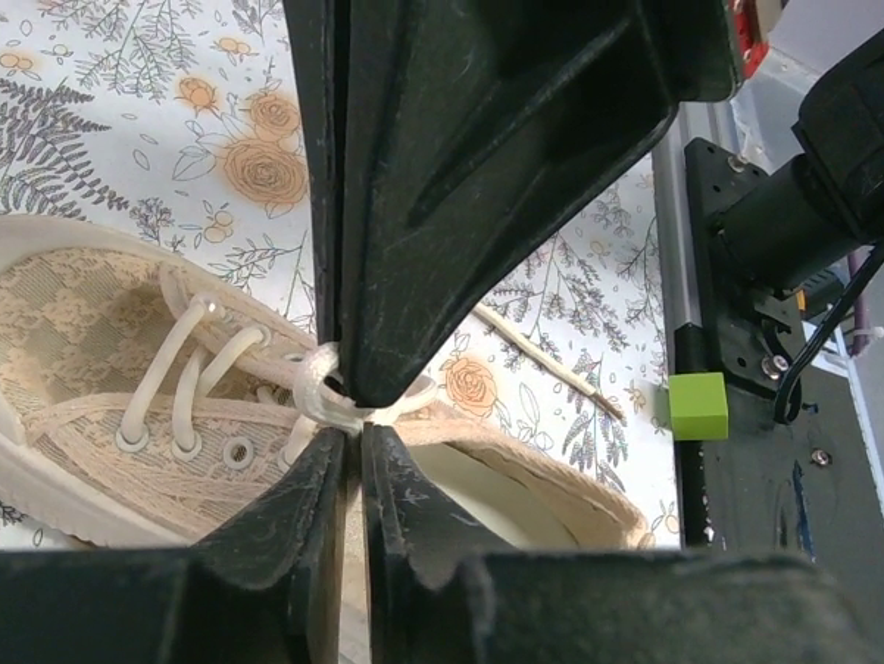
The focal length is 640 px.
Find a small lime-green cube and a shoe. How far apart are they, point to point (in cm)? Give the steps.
Small lime-green cube: at (699, 389), depth ≈ 31.5 cm
Shoe: at (88, 371), depth ≈ 19.8 cm
Offset across the image ≈ 25.4 cm
Depth offset = 31.5 - 19.8 = 11.7 cm
Straight-line distance = √(offset across the image² + depth offset²) = √(25.4² + 11.7²) = 28.0 cm
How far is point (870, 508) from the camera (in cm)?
33.9
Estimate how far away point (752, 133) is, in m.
0.495
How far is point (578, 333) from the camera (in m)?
0.331
